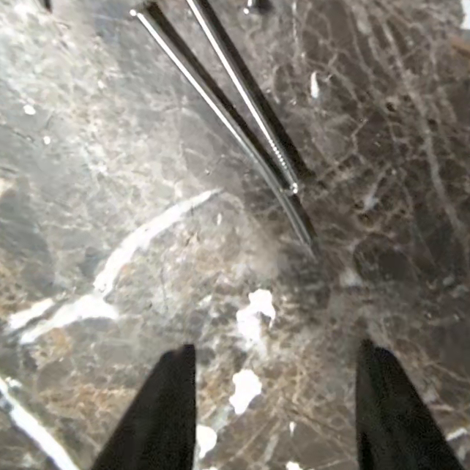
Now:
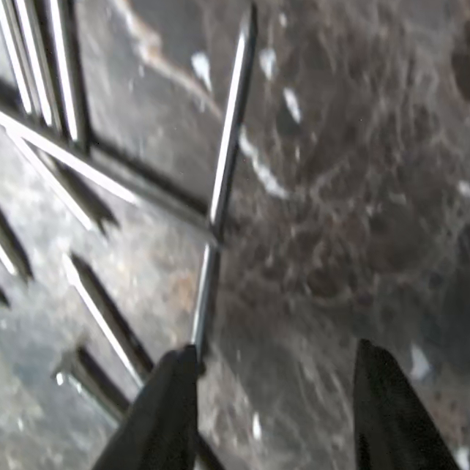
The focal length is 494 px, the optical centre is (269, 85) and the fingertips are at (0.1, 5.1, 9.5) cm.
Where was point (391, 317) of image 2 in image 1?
out of view
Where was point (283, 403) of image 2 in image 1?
[339, 59]
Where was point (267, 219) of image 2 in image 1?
out of view
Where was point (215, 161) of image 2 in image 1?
out of view
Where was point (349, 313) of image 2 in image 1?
out of view
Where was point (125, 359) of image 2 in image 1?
[192, 12]
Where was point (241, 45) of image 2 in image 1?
out of view
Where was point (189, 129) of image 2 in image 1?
out of view
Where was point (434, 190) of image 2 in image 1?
out of view
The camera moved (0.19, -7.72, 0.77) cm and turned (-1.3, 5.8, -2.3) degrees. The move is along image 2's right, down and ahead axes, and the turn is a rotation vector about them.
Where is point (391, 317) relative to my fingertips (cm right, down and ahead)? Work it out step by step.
In image 1: out of view, so can't triangulate
Depth by eye: about 11.2 cm
Right of the camera: about 2.8 cm
Down from the camera: about 4.9 cm
Offset = (right, down, depth) - fingertips = (2.8, 4.9, 11.2) - (0.1, 5.1, 9.5) = (2.7, -0.2, 1.7) cm
Between the fingers? no
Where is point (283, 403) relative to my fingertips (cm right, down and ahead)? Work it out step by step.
In image 1: (339, 59)
Lens distortion: small
Corrected for the turn = (339, 59) rotated by (1.3, -5.8, 2.3) degrees = (290, 50)
Shift in y = 50 - 403 = -353 px
Pixels from centre = 50 - 85 = -35 px
Depth = (focal length * move down - pixels from centre * move ahead) / shift = (494 * (-7.72) - (-35) * 0.77) / (-353) = (-3813.68 - (-26.95)) / (-353) = -3786.73 / (-353) = 10.7 cm
Right of the camera: about 0.3 cm
Down from the camera: about 6.4 cm
Offset = (right, down, depth) - fingertips = (0.3, 6.4, 10.7) - (0.1, 5.1, 9.5) = (0.2, 1.3, 1.2) cm
Between the fingers? maybe
